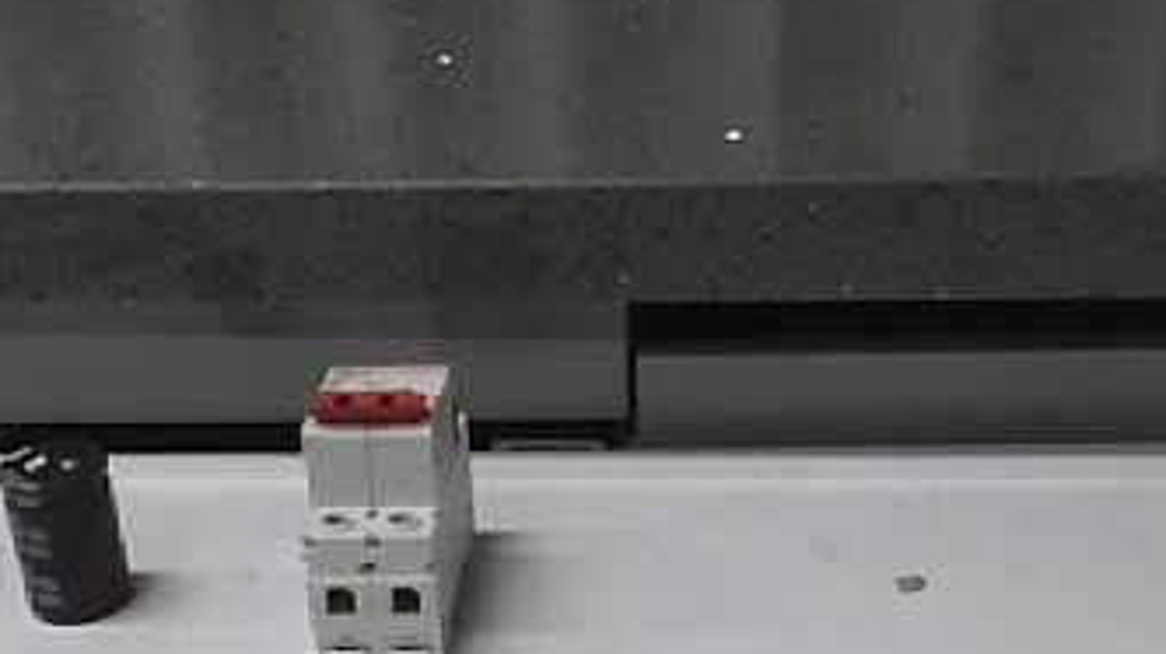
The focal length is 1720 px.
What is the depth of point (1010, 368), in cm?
56.3
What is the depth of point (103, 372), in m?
0.582
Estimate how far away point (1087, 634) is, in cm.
47.0
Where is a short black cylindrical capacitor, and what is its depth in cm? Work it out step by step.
Location: (61, 505)
Endpoints: (45, 442), (89, 619)
Span in pixels = sqrt((89 - 45)**2 + (619 - 442)**2) = 182 px
Physical span ~ 5.2 cm
Distance from the camera = focal length * physical span / span in pixels = 1720 * 5.2 / 182 = 49.1 cm
